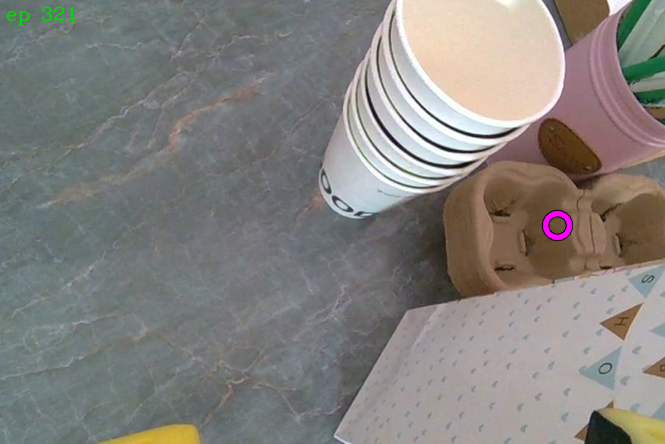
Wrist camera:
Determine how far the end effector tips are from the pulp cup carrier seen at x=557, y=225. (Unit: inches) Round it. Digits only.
13
